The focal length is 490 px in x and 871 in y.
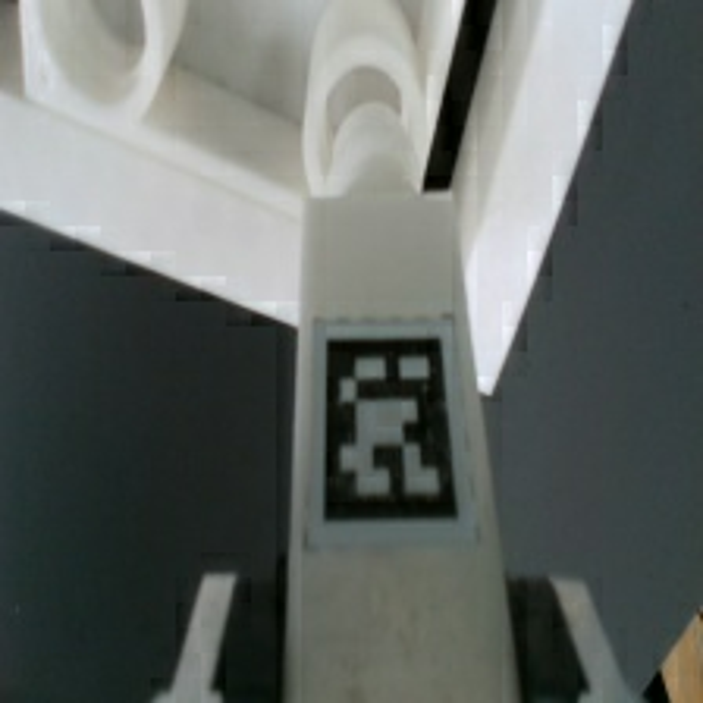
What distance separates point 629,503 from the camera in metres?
0.218

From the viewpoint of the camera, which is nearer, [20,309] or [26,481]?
[20,309]

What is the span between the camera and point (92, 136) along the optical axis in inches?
5.09

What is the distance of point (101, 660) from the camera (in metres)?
0.256

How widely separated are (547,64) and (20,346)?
0.189m

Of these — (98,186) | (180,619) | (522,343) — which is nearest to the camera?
(98,186)

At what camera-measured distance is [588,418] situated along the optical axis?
20.1cm

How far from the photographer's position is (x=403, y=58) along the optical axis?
0.396 ft

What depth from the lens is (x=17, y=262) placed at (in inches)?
6.83

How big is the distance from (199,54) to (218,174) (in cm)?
2.8

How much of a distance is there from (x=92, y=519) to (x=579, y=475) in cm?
21.1

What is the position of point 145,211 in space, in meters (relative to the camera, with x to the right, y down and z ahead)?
(-0.058, -0.021, 0.136)

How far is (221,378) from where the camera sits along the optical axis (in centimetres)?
19.2

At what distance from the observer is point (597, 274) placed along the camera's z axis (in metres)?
0.177

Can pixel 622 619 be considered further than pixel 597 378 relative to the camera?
Yes

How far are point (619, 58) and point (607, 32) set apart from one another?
3.8cm

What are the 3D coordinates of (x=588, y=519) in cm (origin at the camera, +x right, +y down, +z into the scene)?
(10.3, 4.3, 22.1)

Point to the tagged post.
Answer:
(384, 409)
